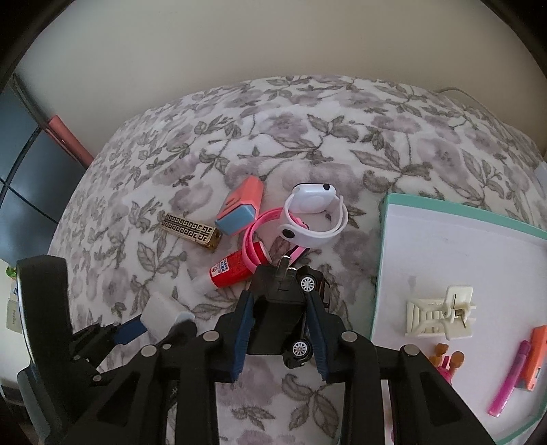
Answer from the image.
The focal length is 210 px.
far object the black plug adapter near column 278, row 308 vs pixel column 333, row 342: the black plug adapter near column 278, row 308
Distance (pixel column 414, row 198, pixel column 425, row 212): 2 cm
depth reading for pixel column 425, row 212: 15 cm
